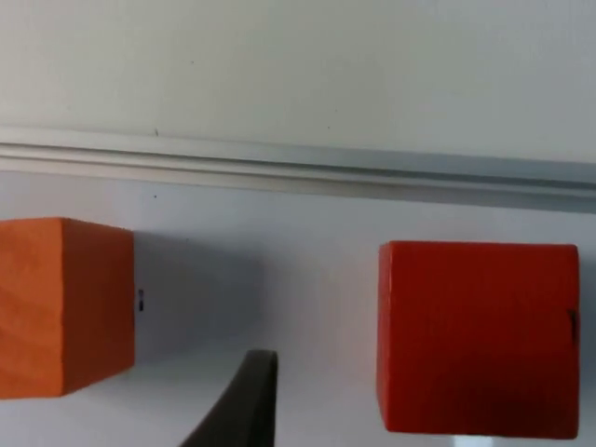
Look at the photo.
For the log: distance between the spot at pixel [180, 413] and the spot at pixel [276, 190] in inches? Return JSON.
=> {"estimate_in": 3.5}
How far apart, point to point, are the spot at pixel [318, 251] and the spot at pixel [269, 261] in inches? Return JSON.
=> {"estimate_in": 0.7}
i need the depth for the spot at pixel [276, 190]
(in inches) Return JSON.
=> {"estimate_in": 8.1}
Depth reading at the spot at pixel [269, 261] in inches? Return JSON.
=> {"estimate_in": 8.1}
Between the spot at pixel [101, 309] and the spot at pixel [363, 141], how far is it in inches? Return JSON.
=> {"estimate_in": 4.3}
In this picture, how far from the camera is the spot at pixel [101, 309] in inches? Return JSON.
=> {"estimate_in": 7.2}
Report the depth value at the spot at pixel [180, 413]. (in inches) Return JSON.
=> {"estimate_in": 8.2}
